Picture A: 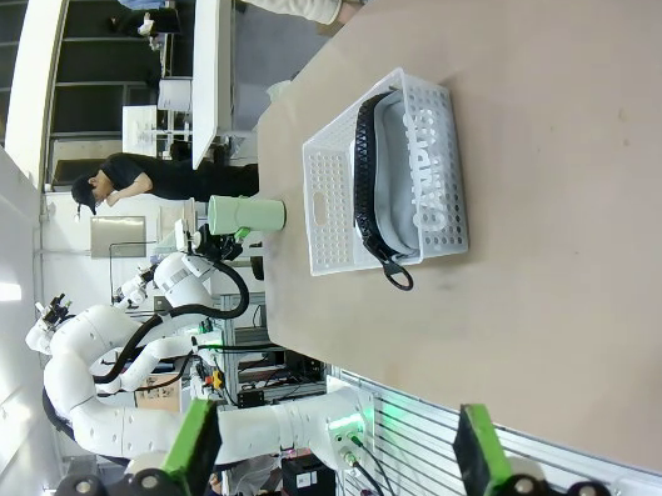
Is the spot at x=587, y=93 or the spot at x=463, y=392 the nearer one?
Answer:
the spot at x=587, y=93
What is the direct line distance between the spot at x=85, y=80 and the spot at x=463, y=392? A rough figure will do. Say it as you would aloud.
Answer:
one hundred eighty-three inches
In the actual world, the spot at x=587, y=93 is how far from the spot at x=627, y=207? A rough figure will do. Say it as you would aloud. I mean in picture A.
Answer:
four inches
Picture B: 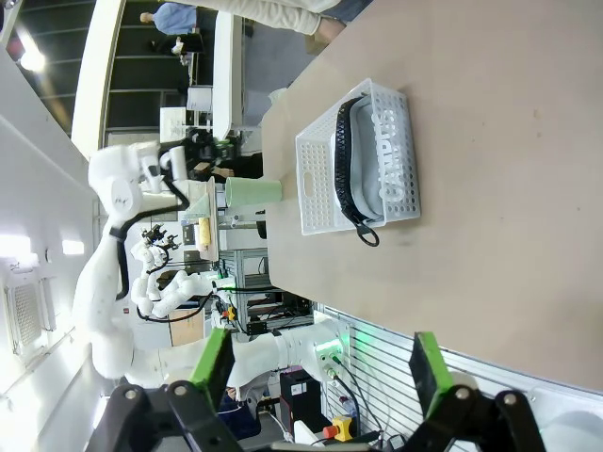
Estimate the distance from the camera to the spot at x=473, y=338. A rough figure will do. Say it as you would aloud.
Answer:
seventeen inches
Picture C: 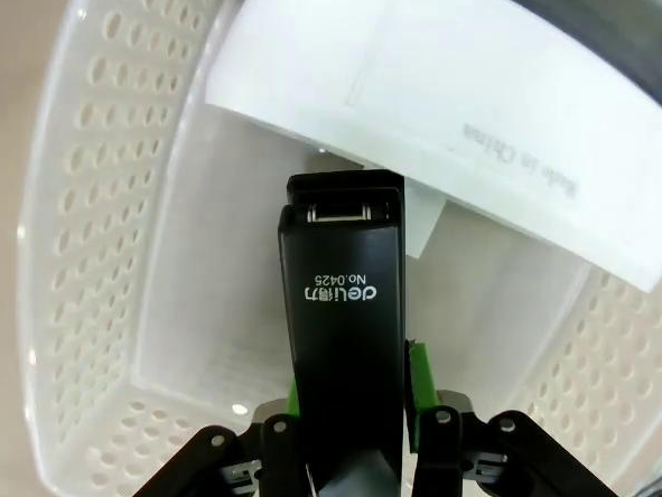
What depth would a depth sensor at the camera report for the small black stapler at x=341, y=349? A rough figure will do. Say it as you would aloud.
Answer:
four inches
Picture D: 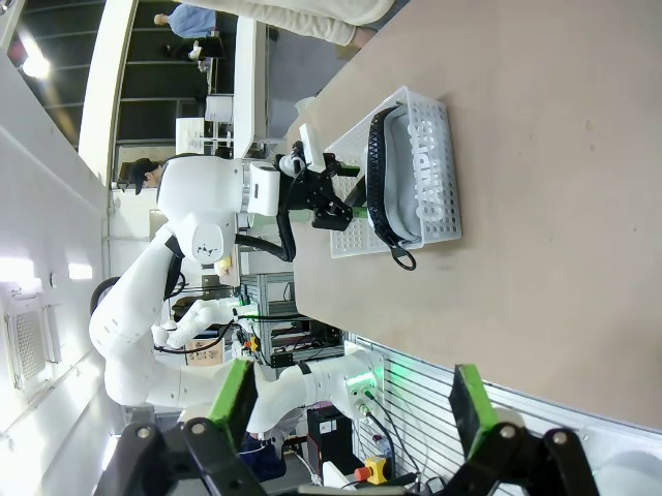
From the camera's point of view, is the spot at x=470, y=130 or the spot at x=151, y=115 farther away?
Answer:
the spot at x=151, y=115
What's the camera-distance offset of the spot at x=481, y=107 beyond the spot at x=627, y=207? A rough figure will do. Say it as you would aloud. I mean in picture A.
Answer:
six inches
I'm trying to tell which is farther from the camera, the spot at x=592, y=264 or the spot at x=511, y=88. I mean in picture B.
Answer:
the spot at x=511, y=88
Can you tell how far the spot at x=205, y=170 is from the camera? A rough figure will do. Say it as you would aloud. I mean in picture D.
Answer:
twenty inches
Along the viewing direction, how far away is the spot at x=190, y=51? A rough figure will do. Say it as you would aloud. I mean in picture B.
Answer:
one hundred forty inches
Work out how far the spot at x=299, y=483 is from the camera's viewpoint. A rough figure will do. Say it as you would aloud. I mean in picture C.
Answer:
three inches
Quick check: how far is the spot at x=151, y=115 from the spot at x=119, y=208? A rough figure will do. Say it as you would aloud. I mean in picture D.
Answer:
forty-seven inches
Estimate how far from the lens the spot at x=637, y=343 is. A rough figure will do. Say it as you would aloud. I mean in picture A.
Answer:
thirteen inches
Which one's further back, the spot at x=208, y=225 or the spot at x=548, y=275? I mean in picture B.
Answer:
the spot at x=208, y=225
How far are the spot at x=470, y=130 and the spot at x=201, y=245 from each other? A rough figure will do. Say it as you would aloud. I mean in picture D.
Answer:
sixteen inches
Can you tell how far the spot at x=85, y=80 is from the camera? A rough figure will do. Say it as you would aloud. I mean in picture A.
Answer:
one hundred fifty-four inches
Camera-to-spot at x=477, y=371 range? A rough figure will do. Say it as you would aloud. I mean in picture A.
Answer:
twenty-two inches
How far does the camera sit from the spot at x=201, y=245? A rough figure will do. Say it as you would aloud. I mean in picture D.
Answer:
twenty inches
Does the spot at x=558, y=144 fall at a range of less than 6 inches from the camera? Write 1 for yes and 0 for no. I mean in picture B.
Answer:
0
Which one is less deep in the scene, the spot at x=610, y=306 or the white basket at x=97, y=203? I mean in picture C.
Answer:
the white basket at x=97, y=203
